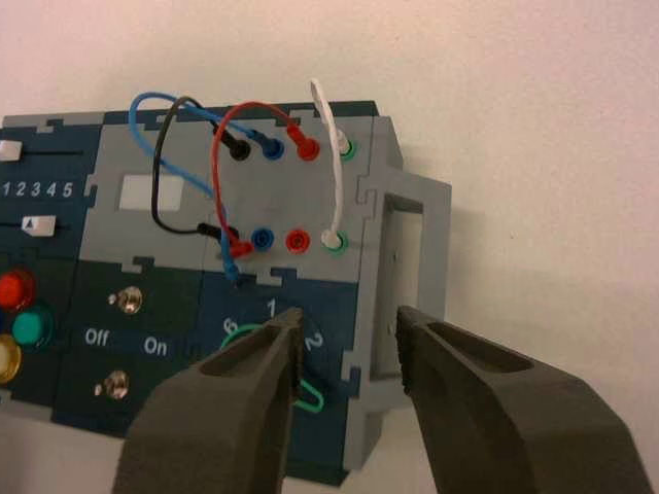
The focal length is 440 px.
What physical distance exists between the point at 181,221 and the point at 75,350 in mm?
114

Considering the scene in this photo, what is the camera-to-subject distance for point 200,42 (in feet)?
1.350

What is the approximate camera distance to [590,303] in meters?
0.290

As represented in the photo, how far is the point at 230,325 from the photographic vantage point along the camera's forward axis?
0.863 feet

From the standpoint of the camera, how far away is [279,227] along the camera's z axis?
26.4 cm

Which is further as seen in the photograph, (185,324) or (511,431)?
(185,324)

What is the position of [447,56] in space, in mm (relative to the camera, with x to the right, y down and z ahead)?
(93, -151, 344)

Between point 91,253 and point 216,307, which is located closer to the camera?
point 216,307

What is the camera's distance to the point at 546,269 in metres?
0.301

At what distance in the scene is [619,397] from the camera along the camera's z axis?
27.7cm

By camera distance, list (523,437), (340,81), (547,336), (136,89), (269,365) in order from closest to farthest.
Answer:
(523,437), (269,365), (547,336), (340,81), (136,89)

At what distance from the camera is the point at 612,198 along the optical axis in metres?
0.296

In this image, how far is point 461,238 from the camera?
319 millimetres

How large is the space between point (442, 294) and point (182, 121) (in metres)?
0.204

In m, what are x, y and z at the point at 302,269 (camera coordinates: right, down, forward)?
(-0.016, 0.013, 0.256)

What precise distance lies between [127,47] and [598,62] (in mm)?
421

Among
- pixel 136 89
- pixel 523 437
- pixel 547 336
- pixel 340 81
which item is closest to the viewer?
pixel 523 437

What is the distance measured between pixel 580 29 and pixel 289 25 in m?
0.233

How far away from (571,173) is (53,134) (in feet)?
1.248

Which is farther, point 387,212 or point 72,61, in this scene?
point 72,61

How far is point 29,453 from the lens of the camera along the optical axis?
0.389 metres

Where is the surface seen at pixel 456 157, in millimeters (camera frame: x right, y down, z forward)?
(96, -67, 329)

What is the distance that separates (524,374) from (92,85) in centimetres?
48.9
